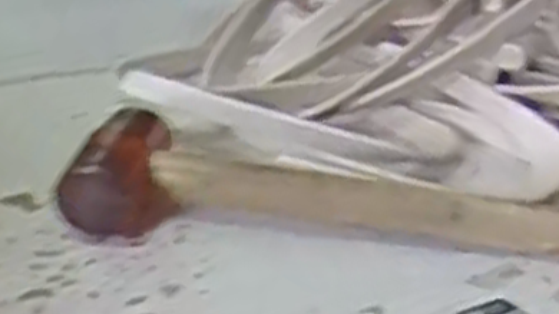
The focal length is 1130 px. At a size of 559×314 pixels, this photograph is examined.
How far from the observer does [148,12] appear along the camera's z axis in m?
1.191

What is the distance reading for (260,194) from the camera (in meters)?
0.630

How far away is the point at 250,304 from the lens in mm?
561

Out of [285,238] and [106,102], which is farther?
[106,102]

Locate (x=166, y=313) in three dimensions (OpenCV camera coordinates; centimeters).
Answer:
(-5.5, 7.7, 55.5)

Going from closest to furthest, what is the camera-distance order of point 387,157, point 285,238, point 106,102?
1. point 285,238
2. point 387,157
3. point 106,102

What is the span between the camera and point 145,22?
1203 mm

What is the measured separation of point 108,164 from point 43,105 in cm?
26.0

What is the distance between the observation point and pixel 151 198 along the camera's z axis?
64.6 centimetres

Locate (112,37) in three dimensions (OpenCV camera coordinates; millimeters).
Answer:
(-186, -132, 1269)

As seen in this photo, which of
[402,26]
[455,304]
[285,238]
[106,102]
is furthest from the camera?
[402,26]

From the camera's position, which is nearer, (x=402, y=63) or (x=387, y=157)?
(x=387, y=157)

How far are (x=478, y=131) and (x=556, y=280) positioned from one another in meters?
0.198

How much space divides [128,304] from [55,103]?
31.0 cm

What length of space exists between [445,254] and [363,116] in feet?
0.663

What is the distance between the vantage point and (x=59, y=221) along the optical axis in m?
0.619

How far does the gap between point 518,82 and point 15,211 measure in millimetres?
349

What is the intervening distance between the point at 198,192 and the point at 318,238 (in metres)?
0.073

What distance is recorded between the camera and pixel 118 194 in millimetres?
616

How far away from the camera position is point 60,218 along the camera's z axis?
2.032 ft

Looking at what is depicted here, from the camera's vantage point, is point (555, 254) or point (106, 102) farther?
point (106, 102)

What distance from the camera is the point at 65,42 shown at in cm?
135.1

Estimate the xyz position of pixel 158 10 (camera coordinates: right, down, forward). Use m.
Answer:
(-0.125, -0.151, 1.176)
